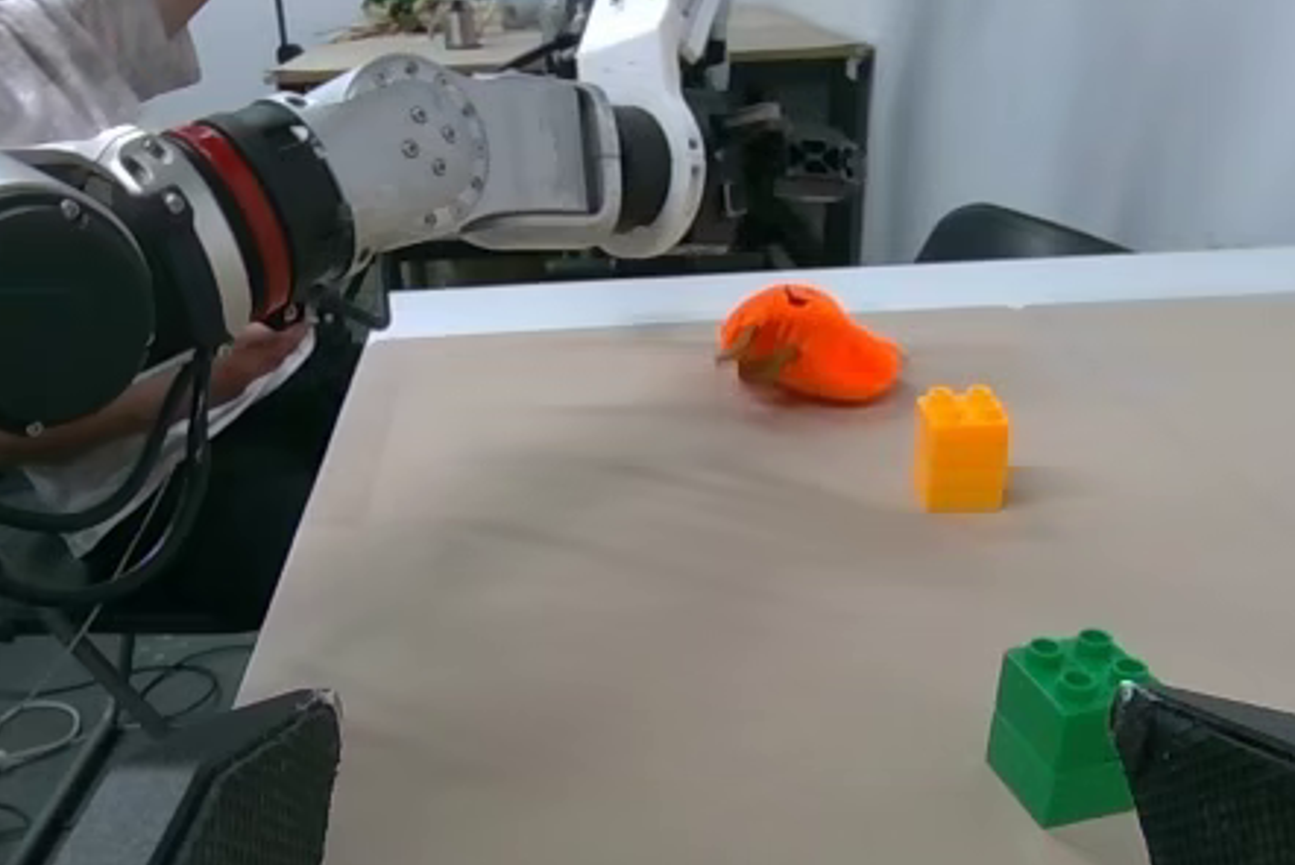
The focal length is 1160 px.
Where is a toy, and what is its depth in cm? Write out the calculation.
Pixel: (1053, 755)
Edges: (1052, 826), (1083, 632)
Span in the image = √((1083 - 1052)² + (826 - 632)²) = 196 px
Physical span ≈ 5.1 cm
Distance from the camera = focal length · physical span / span in the image = 1160 · 5.1 / 196 = 30.2 cm
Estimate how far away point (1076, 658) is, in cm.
30.5
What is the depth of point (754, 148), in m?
0.487
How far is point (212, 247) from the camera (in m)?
0.334
